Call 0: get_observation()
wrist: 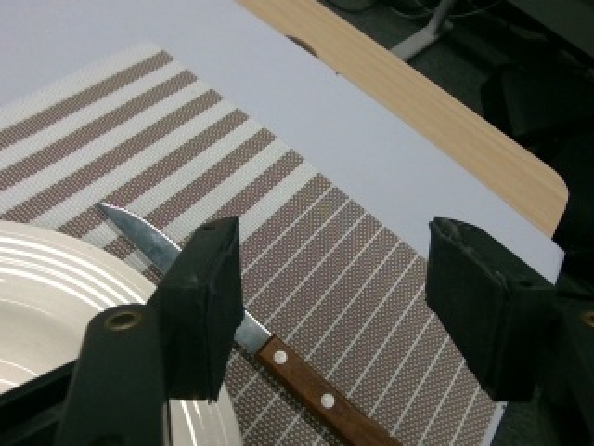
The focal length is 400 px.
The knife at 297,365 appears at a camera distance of 17.9 centimetres.
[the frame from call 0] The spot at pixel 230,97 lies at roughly 26.3 centimetres from the camera.
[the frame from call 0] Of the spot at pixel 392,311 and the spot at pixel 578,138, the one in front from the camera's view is the spot at pixel 392,311.
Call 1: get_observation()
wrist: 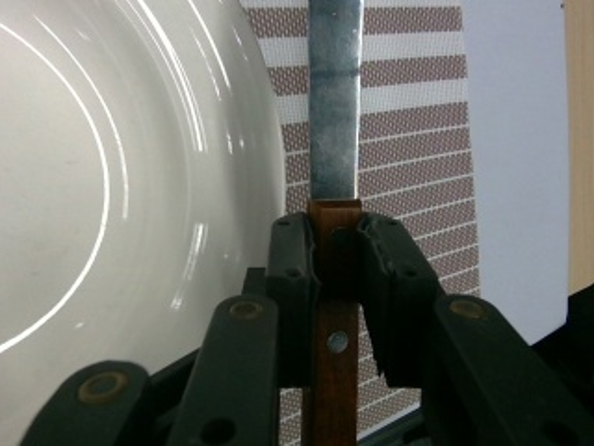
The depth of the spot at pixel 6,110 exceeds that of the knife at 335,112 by 2.6 centimetres.
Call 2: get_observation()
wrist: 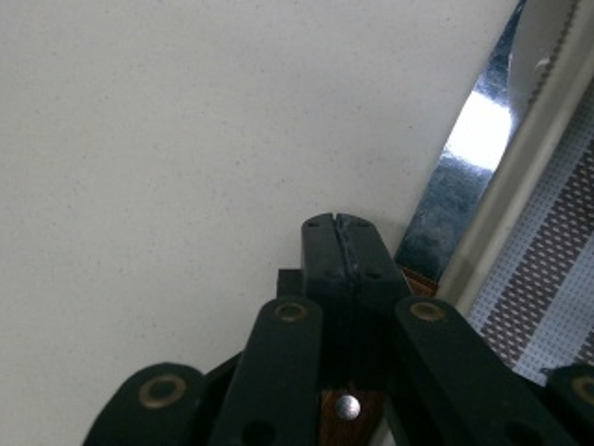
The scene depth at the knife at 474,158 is 10.3 centimetres.
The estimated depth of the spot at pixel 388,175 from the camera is 11.2 centimetres.
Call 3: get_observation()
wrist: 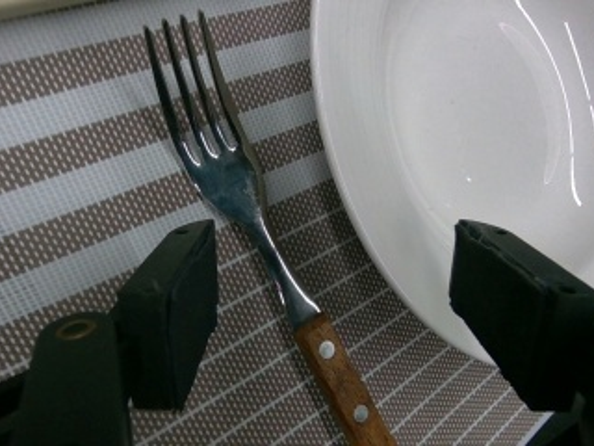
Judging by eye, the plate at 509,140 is 18.9 centimetres from the camera.
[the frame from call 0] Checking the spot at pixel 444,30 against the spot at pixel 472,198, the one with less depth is the spot at pixel 472,198.
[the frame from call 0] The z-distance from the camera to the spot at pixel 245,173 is 23.6 centimetres.
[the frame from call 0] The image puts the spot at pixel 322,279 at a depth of 21.3 centimetres.
